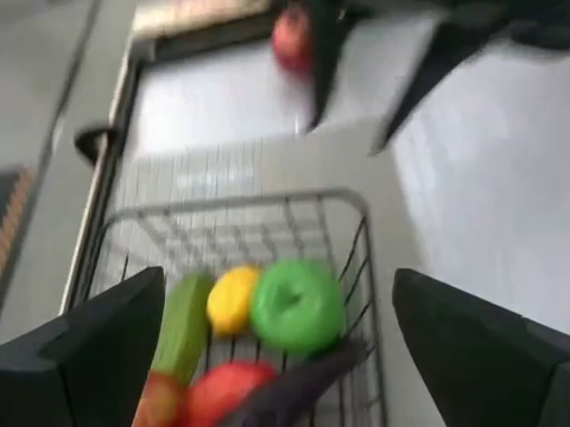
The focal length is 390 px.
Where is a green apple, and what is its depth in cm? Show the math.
Position in the image: (296, 307)
Opposite edges: (298, 260), (298, 354)
Size in pixels = 354 − 260 = 94 px
True size ≈ 7.3 cm
Distance from the camera = focal length × true size ÷ size in pixels = 390 × 7.3 ÷ 94 = 30.3 cm
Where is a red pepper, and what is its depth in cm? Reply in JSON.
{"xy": [222, 389], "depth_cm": 29.5}
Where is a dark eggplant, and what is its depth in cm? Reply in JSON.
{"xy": [283, 399], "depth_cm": 26.1}
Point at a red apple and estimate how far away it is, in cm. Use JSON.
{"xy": [291, 43], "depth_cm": 45.1}
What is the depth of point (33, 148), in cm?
202.5
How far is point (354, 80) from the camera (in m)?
0.481
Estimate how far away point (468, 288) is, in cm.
33.2
